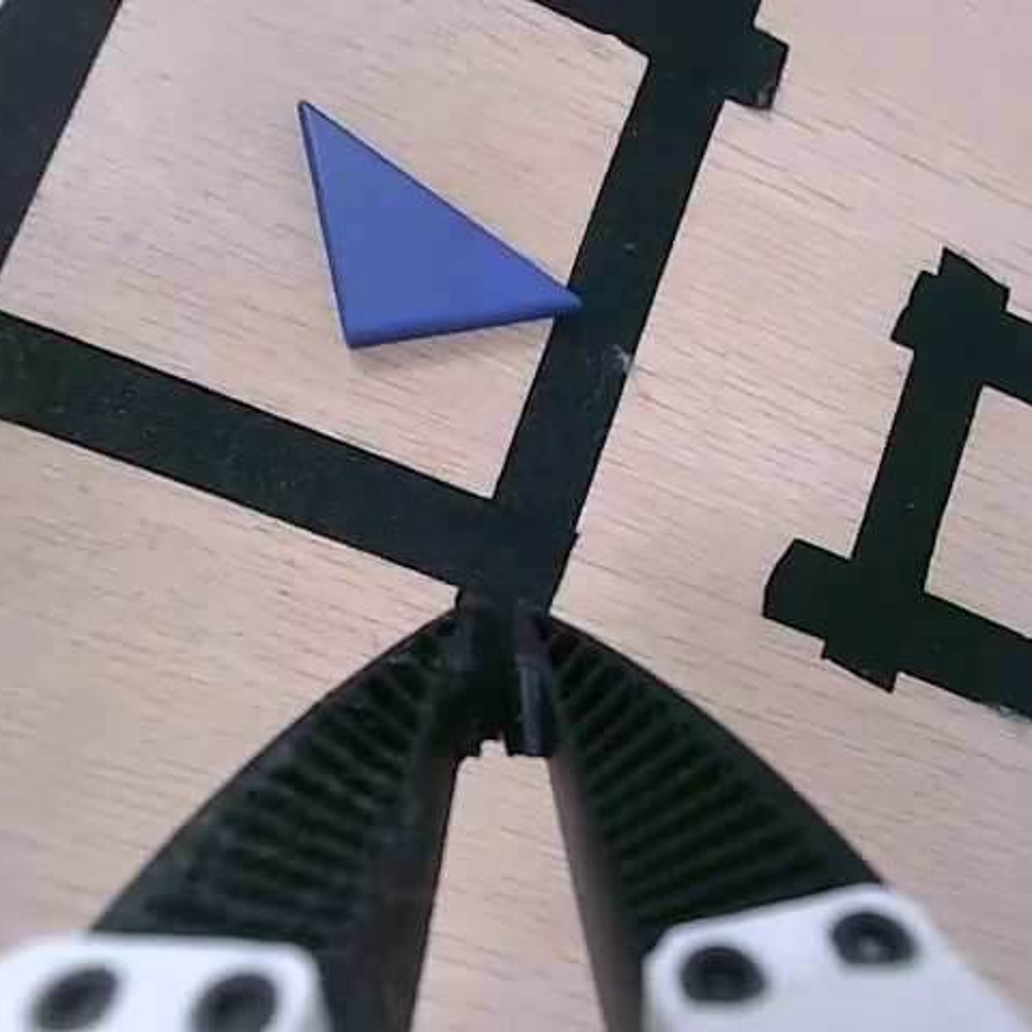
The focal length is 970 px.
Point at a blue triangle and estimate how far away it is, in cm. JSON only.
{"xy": [418, 248], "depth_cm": 19.0}
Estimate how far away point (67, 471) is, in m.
0.181
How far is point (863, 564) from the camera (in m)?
0.214
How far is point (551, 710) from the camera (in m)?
0.115
